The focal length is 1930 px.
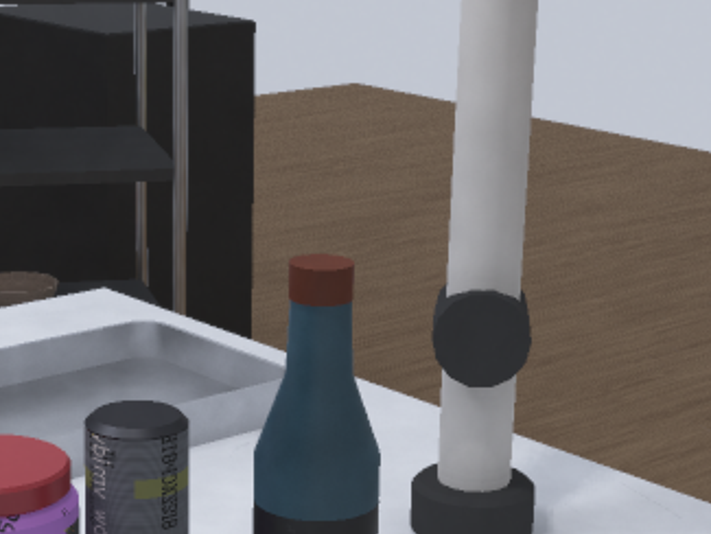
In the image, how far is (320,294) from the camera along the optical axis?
875 mm

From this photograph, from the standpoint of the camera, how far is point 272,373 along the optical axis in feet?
4.59

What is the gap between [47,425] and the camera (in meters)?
1.34

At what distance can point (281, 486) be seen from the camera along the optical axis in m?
0.89
